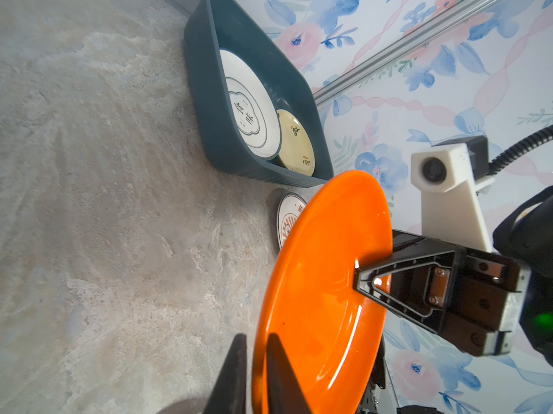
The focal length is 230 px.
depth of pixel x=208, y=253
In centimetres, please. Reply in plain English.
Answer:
In camera coordinates, pixel x=208, y=253 has a depth of 27.1cm.
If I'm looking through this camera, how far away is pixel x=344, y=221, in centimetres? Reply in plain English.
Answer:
From where the picture was taken, pixel x=344, y=221 is about 15.4cm away.
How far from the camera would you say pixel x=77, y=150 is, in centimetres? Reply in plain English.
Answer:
The range from the camera to pixel x=77, y=150 is 18.2cm.
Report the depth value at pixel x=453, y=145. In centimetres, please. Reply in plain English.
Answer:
Pixel x=453, y=145 is at a depth of 18.8cm.
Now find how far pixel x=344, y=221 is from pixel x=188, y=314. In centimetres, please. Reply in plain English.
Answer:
A straight line from pixel x=188, y=314 to pixel x=344, y=221 would be 17.8cm long.
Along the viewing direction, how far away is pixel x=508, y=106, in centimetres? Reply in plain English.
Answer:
Pixel x=508, y=106 appears at a camera distance of 59.4cm.
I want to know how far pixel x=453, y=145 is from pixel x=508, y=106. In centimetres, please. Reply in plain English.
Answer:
As the crow flies, pixel x=453, y=145 to pixel x=508, y=106 is 60.1cm.
